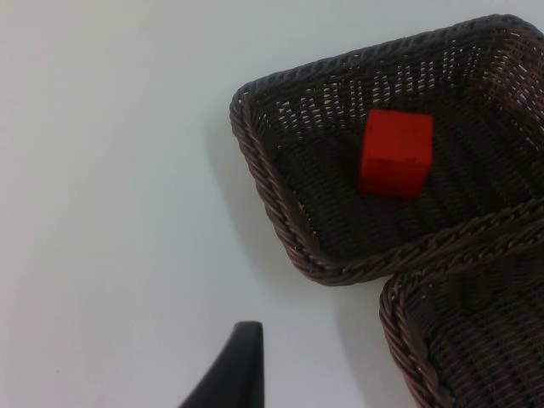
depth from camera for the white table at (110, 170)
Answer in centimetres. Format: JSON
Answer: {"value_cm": 46.5}
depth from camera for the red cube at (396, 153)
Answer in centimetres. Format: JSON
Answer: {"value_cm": 39.5}
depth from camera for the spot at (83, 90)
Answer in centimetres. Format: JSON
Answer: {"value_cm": 51.0}
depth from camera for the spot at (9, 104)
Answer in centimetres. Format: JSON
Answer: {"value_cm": 49.9}
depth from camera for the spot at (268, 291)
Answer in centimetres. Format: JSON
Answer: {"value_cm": 41.1}
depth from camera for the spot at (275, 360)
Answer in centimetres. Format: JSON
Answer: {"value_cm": 38.4}
